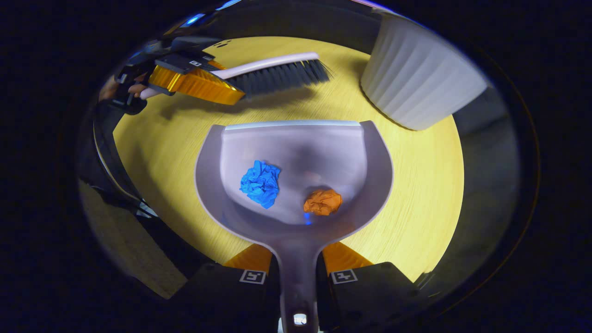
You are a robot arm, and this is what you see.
Can you work out the 3D position of the pale pink dustpan relative to the camera? Please use x forward, y left, z up and give the numbers in millimeters. -> [175, 1, 23]
